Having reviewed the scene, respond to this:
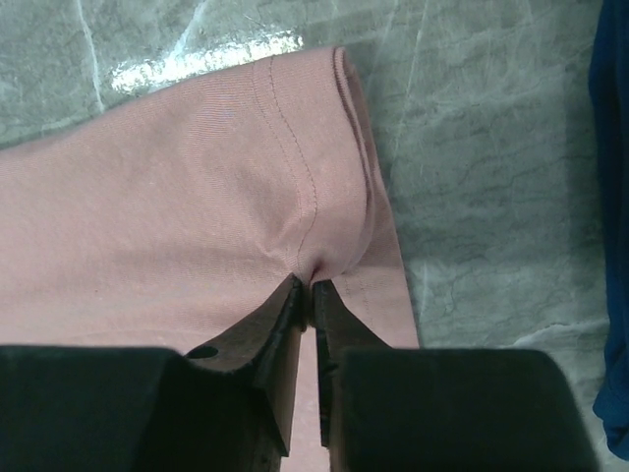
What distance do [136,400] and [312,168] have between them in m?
0.113

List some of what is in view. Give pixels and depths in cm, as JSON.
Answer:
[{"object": "hemmed pink cloth", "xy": [197, 177], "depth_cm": 15.2}]

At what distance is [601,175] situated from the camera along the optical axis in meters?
0.127

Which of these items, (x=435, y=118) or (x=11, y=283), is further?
(x=11, y=283)

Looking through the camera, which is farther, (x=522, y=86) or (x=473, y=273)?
(x=473, y=273)

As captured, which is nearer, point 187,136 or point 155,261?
point 187,136

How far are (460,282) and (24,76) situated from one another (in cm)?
19.6

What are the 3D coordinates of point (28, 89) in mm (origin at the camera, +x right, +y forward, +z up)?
(-120, 156, 59)

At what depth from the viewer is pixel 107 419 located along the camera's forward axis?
0.099 feet

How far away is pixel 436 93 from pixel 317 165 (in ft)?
0.153

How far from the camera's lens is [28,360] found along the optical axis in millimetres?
33

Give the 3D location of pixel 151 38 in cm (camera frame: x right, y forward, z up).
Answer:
(-6.2, 13.8, 7.0)

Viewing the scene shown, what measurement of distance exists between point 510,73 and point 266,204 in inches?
3.75

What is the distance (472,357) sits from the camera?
0.110ft

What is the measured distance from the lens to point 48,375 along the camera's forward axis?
0.033 metres

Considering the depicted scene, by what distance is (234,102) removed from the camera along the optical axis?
12.8 centimetres

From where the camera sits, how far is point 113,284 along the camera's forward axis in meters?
0.187

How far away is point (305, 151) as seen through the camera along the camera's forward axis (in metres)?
0.134
